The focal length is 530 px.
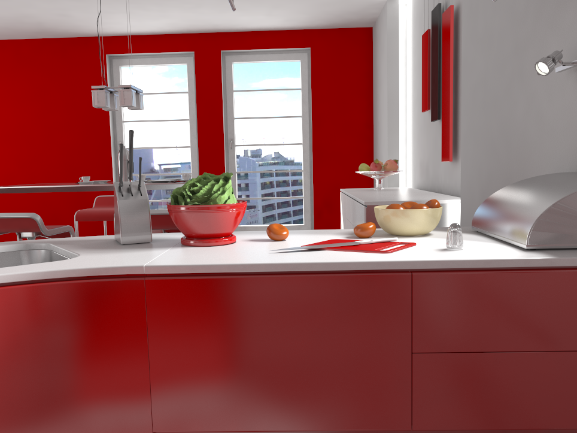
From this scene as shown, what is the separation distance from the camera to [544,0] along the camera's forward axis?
182 cm

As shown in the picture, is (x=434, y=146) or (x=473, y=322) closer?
(x=473, y=322)

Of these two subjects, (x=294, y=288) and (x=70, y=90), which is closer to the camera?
(x=294, y=288)

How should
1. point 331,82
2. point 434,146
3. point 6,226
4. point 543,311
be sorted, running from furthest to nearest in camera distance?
point 331,82, point 434,146, point 6,226, point 543,311

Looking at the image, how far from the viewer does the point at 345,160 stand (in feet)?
19.8

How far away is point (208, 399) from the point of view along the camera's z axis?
48.0 inches

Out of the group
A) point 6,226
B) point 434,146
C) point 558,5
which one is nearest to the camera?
point 558,5

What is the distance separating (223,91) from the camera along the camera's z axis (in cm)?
608

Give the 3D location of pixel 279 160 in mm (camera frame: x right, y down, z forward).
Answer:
(-108, -646, 6164)

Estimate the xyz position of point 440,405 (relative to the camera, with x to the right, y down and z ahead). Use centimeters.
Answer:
(35, 43, 121)

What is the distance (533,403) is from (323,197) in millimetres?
4912

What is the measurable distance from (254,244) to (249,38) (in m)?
4.90

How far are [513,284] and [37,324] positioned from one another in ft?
3.47

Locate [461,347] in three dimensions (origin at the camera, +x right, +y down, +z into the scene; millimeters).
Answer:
(390, 294, 1196)

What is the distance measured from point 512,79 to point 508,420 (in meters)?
1.39

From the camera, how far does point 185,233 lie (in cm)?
148

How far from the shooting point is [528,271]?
1.18 m

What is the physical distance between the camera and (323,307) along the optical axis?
1.19 m

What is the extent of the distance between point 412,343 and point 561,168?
91 centimetres

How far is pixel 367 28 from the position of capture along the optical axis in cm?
589

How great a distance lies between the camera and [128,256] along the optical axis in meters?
1.32

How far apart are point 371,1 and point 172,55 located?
239 cm

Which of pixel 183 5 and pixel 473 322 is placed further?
pixel 183 5
